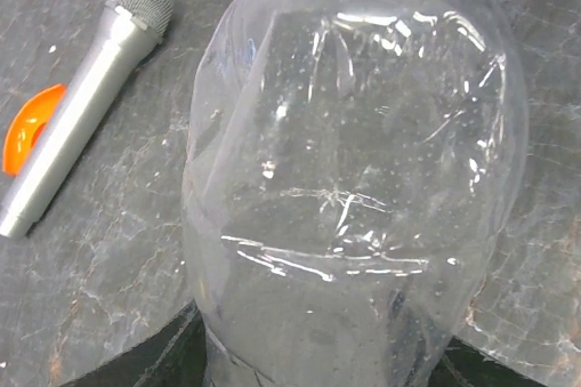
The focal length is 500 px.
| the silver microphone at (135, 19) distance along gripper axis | 29.0 cm |
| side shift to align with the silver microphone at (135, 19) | left 13.1 cm |
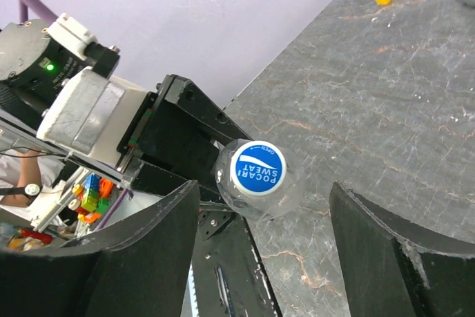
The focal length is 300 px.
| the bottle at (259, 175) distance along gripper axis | 0.5 cm |
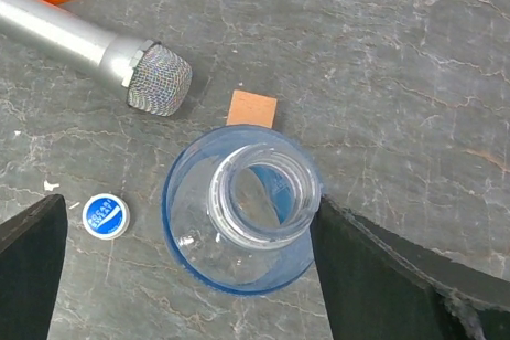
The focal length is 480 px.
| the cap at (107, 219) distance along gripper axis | 8.1 cm |
